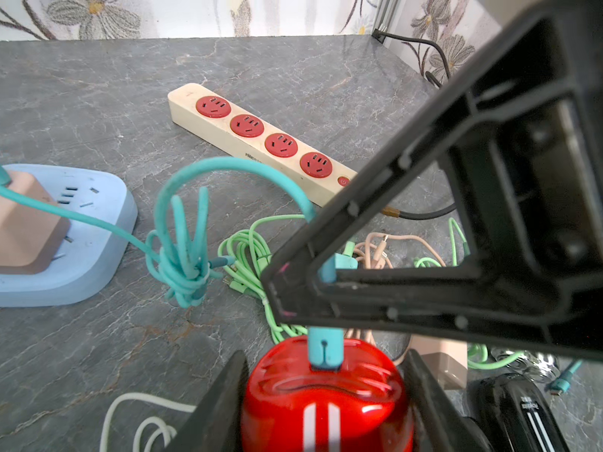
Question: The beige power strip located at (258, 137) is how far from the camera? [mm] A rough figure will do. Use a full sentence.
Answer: The camera is separated from the beige power strip located at (258, 137) by 285 millimetres.

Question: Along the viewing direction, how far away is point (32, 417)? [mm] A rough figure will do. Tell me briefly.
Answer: Looking through the camera, point (32, 417) is about 161 millimetres away.

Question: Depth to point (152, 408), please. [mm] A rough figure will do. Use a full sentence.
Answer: From where the picture was taken, point (152, 408) is about 169 millimetres away.

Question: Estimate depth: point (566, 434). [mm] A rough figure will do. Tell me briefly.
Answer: Point (566, 434) lies at roughly 193 millimetres from the camera.

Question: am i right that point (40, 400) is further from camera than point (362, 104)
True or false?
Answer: False.

